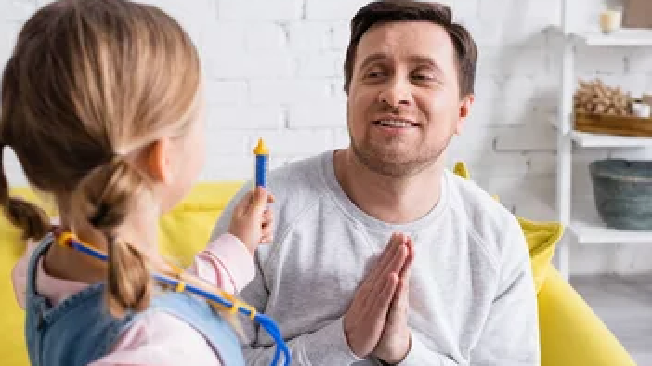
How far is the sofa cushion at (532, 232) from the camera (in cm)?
202.5
